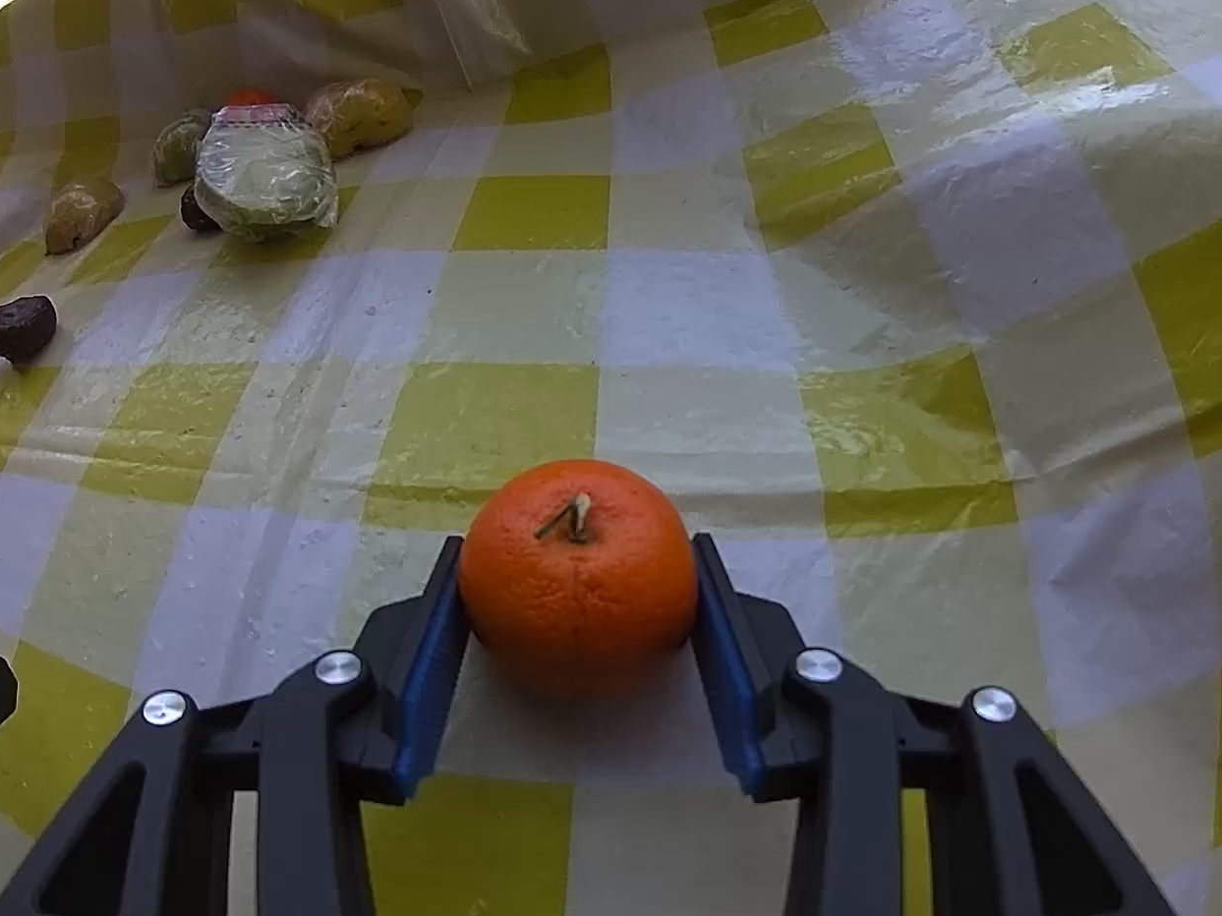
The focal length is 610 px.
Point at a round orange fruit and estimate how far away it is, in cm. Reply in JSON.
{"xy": [575, 562], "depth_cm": 9.3}
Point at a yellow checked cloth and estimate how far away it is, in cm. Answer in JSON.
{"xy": [908, 216], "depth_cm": 16.8}
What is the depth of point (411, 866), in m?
0.091
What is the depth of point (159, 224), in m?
0.256
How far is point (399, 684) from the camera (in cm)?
7.5
